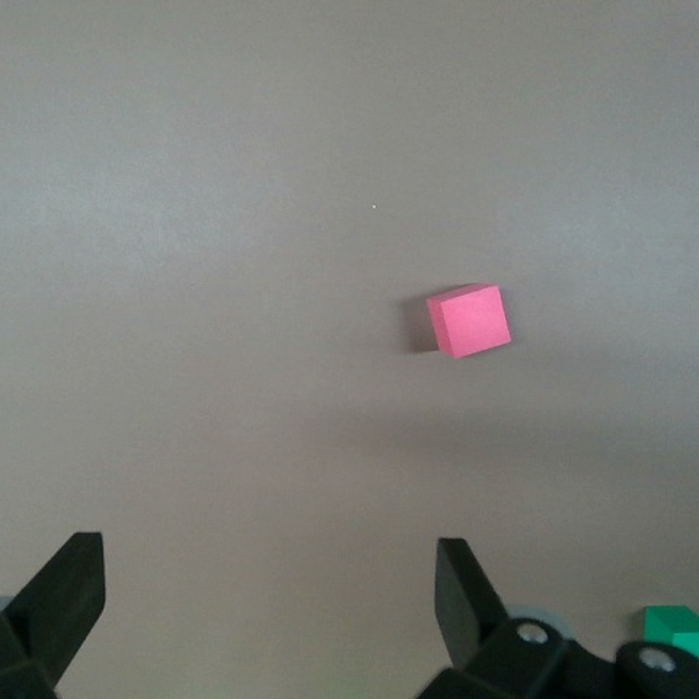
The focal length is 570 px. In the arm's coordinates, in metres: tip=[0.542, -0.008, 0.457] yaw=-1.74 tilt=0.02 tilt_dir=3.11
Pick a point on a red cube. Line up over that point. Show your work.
Red cube: at (471, 321)
Where the gripper would land: (295, 365)
Error right in the picture ≈ 0.175 m
Error up in the picture ≈ 0.050 m
Picture right, in the arm's axes = (cos(yaw), sin(yaw)) = (cos(-1.74), sin(-1.74)) = (-0.168, -0.986)
Picture up, in the arm's axes = (-sin(yaw), cos(yaw)) = (0.986, -0.168)
Move = error right × picture right + error up × picture up = 0.175 × (-0.168, -0.986) + 0.050 × (0.986, -0.168) = (0.020, -0.181) m
New position = tip + move = (0.542, -0.008) + (0.020, -0.181) = (0.562, -0.189) m
Distance to move = √(0.020² + (-0.181)²) = 0.182 m
Already lined up (within 0.02 m)? 0.182 ≥ 0.02, so no
